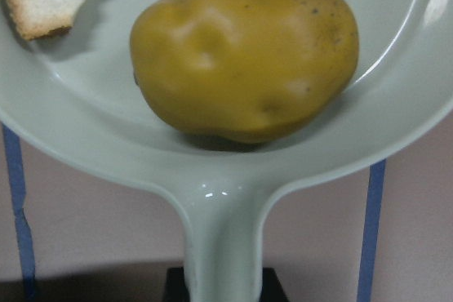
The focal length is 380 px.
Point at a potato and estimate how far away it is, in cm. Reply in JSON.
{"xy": [245, 53], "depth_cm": 13.1}
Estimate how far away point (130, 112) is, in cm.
18.4
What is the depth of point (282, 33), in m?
0.13
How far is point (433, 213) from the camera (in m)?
0.26
